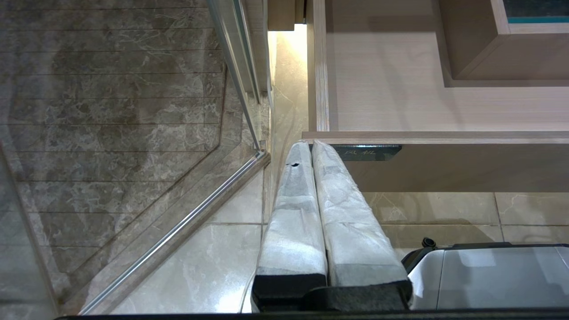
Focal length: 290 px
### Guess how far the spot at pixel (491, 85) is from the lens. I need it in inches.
20.5 inches

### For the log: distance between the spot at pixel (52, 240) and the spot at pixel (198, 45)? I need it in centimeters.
60.0 centimeters

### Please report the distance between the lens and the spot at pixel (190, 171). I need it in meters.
0.695 meters

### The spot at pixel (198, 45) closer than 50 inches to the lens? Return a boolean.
True

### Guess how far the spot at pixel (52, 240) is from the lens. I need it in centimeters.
64.1 centimeters

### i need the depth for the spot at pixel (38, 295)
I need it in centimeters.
59.1 centimeters

